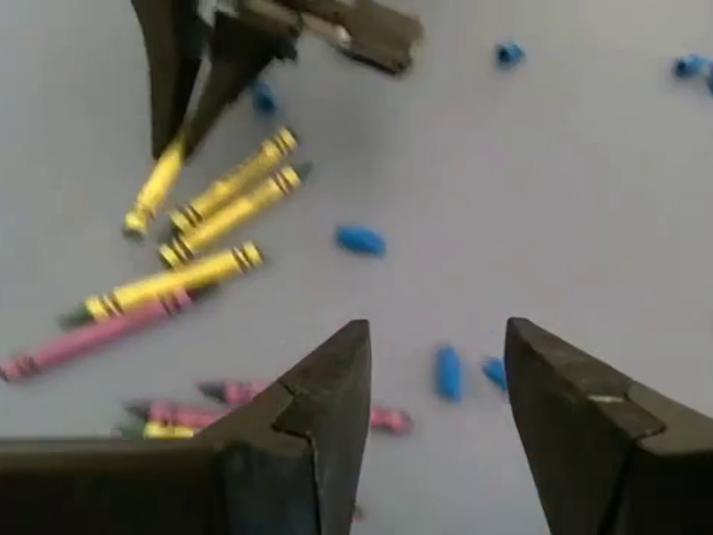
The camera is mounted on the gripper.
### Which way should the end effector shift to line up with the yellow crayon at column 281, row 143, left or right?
Left

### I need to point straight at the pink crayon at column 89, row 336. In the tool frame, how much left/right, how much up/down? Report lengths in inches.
Left: 5.7 in, then down: 2.0 in

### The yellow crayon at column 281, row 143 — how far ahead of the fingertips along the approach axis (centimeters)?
Roughly 17.8 cm

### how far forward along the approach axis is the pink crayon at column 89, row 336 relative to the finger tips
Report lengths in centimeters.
Roughly 9.3 cm

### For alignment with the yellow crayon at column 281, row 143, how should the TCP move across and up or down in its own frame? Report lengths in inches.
Left: 2.9 in, then up: 0.9 in

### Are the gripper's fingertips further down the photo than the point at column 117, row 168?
Yes

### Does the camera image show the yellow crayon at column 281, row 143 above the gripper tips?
Yes

